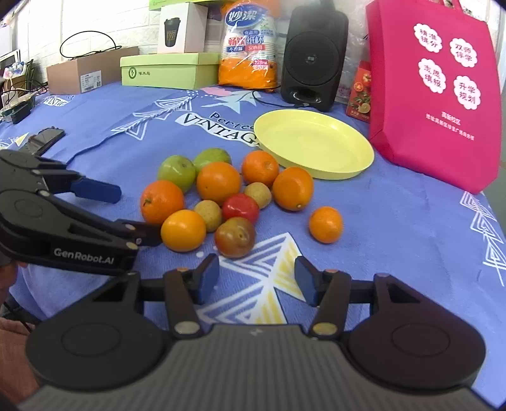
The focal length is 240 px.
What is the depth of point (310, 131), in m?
0.381
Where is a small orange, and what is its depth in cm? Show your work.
Pixel: (294, 186)
Opposite edges: (284, 208), (302, 169)
Size in the image = √((302 − 284)² + (208 − 169)²) = 43 px
Real size ≈ 4.3 cm
Distance = focal length × real size ÷ size in the image = 240 × 4.3 ÷ 43 = 24.0 cm
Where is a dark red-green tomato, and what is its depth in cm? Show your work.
Pixel: (234, 237)
Opposite edges: (222, 224), (249, 251)
Size in the image = √((249 − 222)² + (251 − 224)²) = 38 px
Real size ≈ 2.9 cm
Distance = focal length × real size ÷ size in the image = 240 × 2.9 ÷ 38 = 18.3 cm
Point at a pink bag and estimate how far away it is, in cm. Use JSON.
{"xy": [436, 92], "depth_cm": 29.7}
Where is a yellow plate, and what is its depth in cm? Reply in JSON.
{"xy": [318, 143], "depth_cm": 35.3}
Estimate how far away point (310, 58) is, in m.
0.410
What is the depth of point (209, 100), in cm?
46.8
